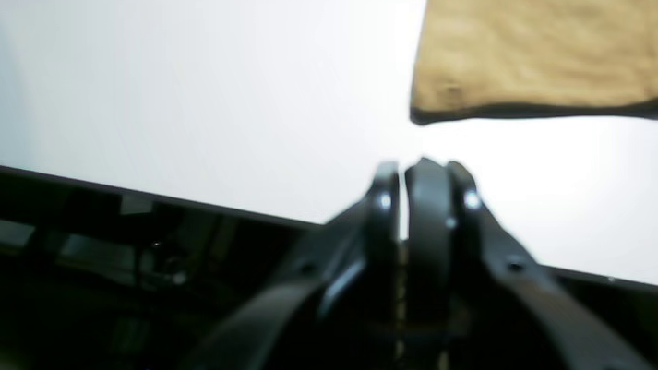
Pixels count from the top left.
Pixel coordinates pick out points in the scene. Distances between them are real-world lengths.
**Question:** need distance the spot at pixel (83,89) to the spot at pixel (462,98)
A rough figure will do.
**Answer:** roughly 183 mm

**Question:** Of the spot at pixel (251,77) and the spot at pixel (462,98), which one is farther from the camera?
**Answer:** the spot at pixel (251,77)

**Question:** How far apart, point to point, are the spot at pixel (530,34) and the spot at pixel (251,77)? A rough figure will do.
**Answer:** roughly 133 mm

